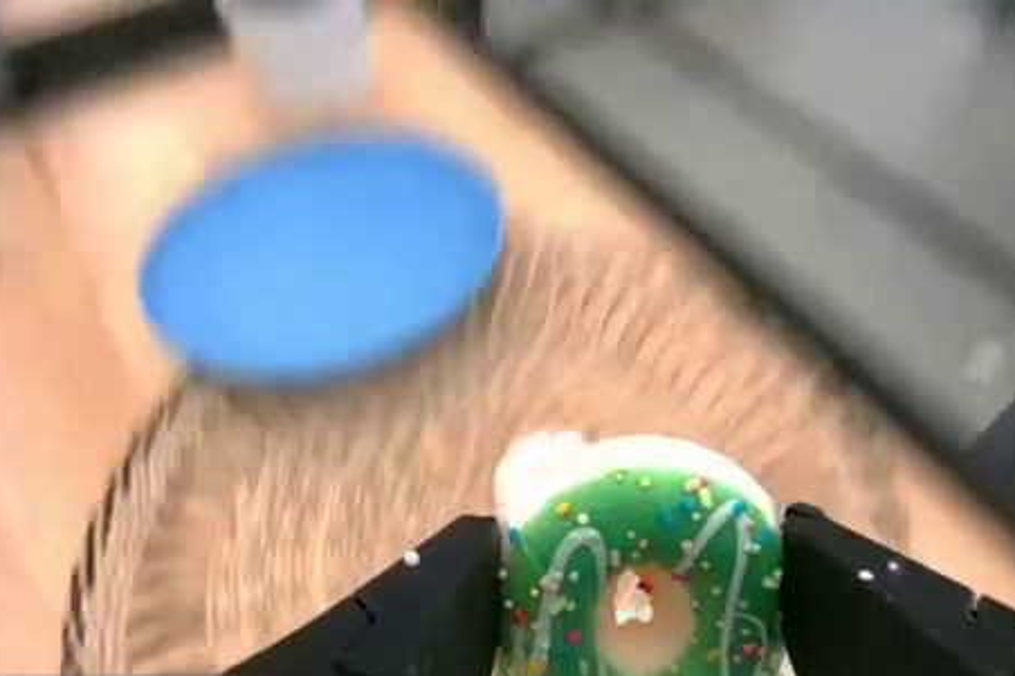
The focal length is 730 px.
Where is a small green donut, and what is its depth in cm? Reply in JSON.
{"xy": [636, 513], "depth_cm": 9.2}
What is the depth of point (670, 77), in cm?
201.7
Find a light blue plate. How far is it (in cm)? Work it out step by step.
Position in the image: (322, 261)
Opposite edges: (165, 339), (489, 178)
Size in the image = √((489 − 165)² + (339 − 178)²) = 362 px
Actual size ≈ 19.1 cm
Depth = focal length × actual size ÷ size in the image = 730 × 19.1 ÷ 362 = 38.5 cm
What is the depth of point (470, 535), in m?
0.091
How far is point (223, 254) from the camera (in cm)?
41.0
